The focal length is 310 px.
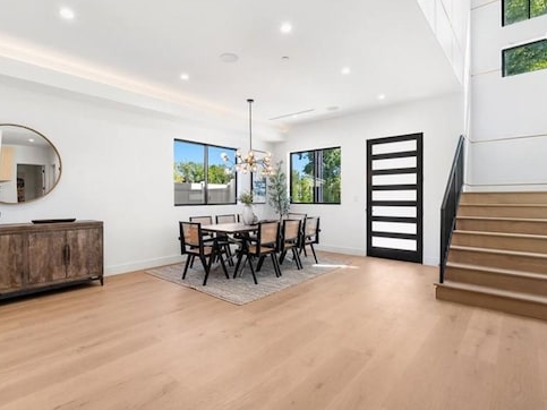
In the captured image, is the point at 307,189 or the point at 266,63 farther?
the point at 307,189

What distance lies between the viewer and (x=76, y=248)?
159 inches

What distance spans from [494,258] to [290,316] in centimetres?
263

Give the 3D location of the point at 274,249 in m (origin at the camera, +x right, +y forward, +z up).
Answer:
(0.01, 4.87, -0.70)

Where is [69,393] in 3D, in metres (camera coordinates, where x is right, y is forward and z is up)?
(-1.30, 1.91, -1.19)

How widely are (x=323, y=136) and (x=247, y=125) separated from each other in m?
1.80

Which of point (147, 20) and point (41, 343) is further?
point (147, 20)

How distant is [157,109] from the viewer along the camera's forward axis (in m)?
5.10

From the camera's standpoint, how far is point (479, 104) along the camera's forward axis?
5922 mm

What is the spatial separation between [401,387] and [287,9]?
323 cm

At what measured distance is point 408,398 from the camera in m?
1.94

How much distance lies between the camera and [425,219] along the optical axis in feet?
18.8

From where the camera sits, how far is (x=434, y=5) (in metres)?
3.35

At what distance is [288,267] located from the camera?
5.39m

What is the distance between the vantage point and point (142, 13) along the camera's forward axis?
2.89 metres

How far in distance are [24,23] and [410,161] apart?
6.08 meters

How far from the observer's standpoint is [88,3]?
9.00 ft

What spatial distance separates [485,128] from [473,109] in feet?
1.47

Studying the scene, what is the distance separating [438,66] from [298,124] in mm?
3669

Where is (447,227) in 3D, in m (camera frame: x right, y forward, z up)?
(2.25, 4.07, -0.28)

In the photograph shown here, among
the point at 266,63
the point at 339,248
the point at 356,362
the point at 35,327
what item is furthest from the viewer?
the point at 339,248

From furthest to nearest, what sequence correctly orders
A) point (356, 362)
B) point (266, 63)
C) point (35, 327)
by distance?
point (266, 63) → point (35, 327) → point (356, 362)

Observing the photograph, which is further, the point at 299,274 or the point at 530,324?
the point at 299,274
